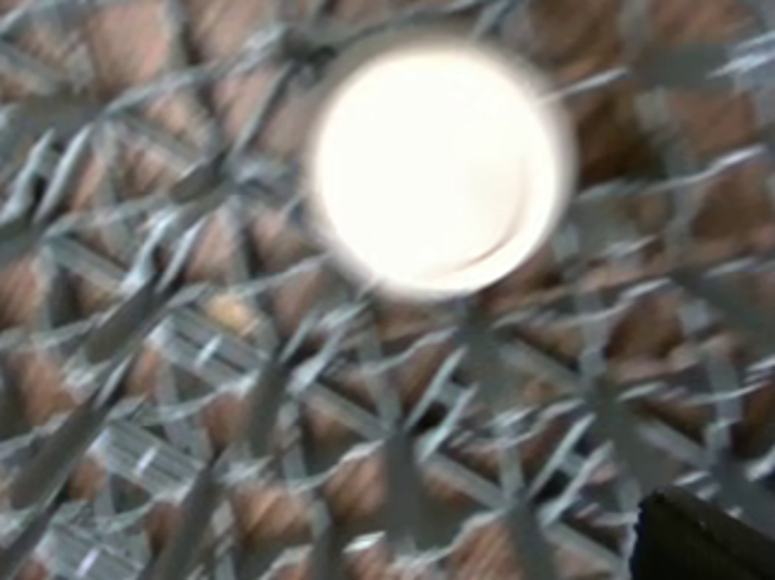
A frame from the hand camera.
the white bowl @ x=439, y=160 less than 0.07 meters from the end effector fingertips
Write 1 for yes and 0 for no. 0
